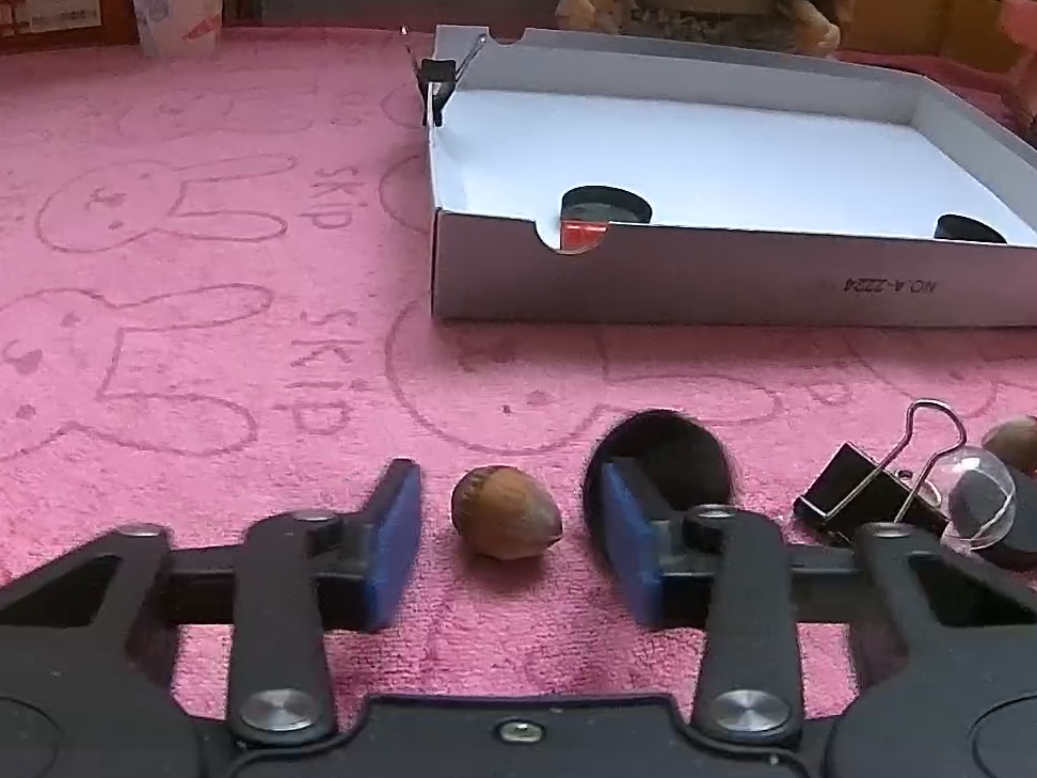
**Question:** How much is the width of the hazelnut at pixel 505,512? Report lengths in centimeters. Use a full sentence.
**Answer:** A gripper closing on the hazelnut at pixel 505,512 needs an opening of about 2.3 cm.

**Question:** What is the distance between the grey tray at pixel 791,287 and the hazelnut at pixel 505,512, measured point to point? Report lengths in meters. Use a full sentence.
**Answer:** Between the grey tray at pixel 791,287 and the hazelnut at pixel 505,512, the distance is 0.128 m.

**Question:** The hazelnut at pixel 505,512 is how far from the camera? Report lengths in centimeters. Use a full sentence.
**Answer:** Along the camera's viewing axis, the hazelnut at pixel 505,512 is 15.9 cm out.

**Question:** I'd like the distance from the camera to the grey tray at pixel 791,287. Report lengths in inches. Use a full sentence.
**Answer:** In this image, the depth of the grey tray at pixel 791,287 is roughly 9.5 in.

